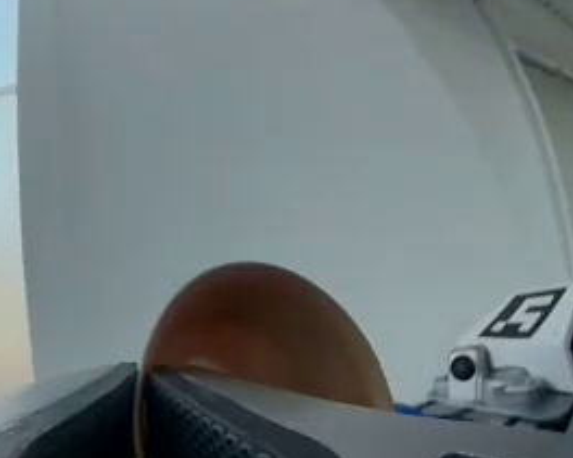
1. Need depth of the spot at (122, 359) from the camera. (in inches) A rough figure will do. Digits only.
23
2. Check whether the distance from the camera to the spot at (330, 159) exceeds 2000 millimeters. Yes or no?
No.
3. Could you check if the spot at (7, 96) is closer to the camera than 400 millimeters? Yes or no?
No.
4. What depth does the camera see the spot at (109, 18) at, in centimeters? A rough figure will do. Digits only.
65
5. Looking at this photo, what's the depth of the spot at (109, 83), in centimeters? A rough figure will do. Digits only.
62
